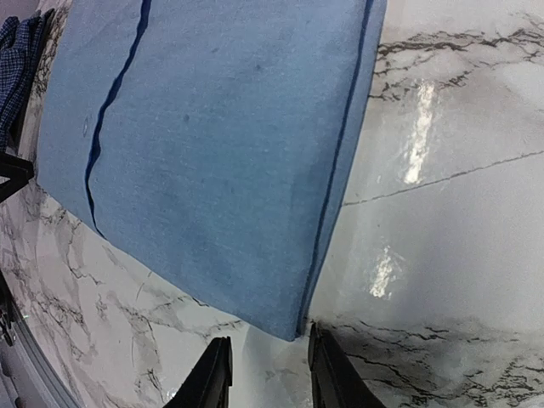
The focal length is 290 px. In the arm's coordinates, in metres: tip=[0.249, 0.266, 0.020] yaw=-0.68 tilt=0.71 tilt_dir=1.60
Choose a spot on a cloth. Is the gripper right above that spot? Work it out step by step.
Cloth: at (206, 131)
Going straight down, the gripper lands at: (280, 341)
Offset right in the image: about -0.029 m
Offset up in the image: about 0.082 m
Image right, in the arm's axes = (cos(yaw), sin(yaw)) = (cos(-0.68), sin(-0.68)) = (0.778, -0.629)
Image up, in the arm's axes = (-sin(yaw), cos(yaw)) = (0.629, 0.778)
Move = offset right * image right + offset up * image up = -0.029 * (0.778, -0.629) + 0.082 * (0.629, 0.778) = (0.029, 0.082) m
Goal = tip + move = (0.249, 0.266) + (0.029, 0.082) = (0.278, 0.348) m
Length of the move = sqrt(0.029^2 + 0.082^2) = 0.087 m
Lined up (within 0.02 m)? 0.087 >= 0.02, so no
